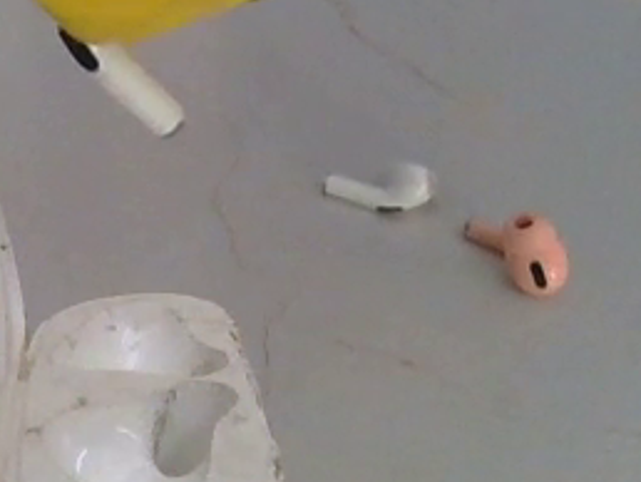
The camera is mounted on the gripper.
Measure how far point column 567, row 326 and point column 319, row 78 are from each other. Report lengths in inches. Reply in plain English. Straight-line distance, point column 567, row 326 to point column 319, row 78: 5.1 inches.
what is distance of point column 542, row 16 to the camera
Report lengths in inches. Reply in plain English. The z-distance from the camera to point column 542, row 16 is 15.7 inches.
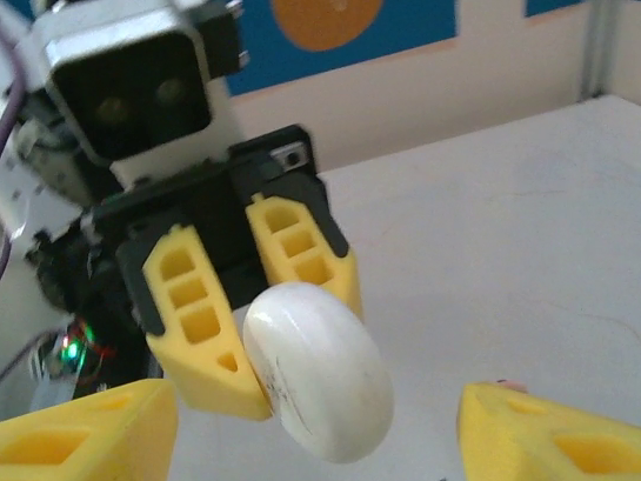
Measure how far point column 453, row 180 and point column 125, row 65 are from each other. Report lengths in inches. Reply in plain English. Straight-line distance, point column 453, row 180 to point column 125, row 65: 21.7 inches.
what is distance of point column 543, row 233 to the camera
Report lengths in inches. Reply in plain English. The z-distance from the camera to point column 543, row 233 is 19.9 inches.
